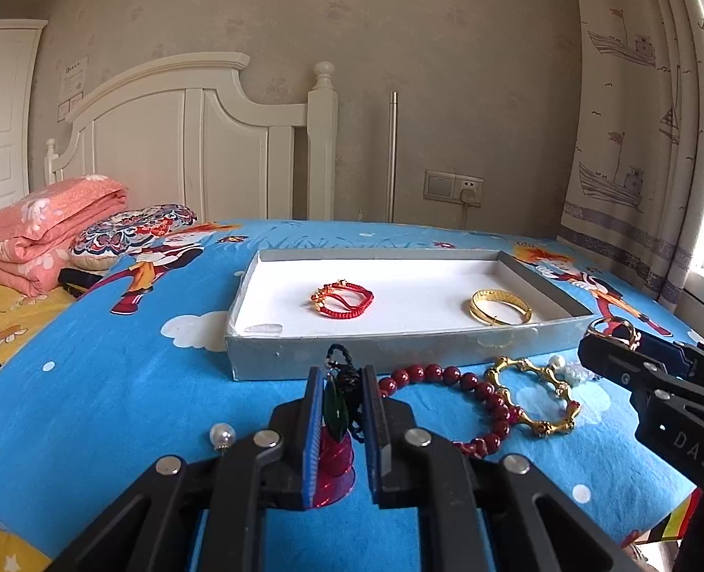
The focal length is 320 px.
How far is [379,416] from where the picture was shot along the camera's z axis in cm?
8.1

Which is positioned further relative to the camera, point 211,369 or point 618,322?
point 618,322

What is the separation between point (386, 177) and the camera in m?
0.911

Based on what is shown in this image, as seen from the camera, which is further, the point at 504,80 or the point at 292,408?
the point at 504,80

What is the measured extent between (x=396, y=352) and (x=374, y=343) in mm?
17

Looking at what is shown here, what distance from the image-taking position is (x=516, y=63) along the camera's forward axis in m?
0.701

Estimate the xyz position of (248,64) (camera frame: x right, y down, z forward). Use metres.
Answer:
(-0.328, -0.726, 0.827)

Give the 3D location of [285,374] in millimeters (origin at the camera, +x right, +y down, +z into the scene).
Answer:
(-41, 54, 190)

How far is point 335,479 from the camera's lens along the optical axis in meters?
0.118

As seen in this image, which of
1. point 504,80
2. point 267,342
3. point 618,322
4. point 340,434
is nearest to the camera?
point 340,434

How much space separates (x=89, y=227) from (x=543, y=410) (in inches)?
37.75

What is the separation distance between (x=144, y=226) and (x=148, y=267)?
372 mm

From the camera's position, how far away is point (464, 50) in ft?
2.367

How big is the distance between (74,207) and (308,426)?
1.176 metres

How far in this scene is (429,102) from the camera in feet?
2.647

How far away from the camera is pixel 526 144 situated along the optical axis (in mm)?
794

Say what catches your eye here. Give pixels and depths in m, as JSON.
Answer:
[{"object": "red rose", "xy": [336, 463], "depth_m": 0.117}]

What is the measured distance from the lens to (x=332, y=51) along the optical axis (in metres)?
0.784
